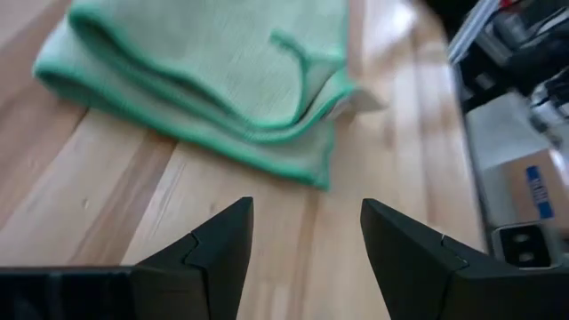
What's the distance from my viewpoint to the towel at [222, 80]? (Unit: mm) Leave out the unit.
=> 188
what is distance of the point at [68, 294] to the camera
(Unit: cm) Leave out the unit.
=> 3.4
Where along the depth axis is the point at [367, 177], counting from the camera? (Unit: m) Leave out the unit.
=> 0.244
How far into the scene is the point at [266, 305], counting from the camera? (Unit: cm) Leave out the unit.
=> 15.8
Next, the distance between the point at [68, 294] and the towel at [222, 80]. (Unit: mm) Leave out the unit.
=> 169
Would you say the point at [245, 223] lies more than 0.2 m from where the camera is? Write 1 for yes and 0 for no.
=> 0
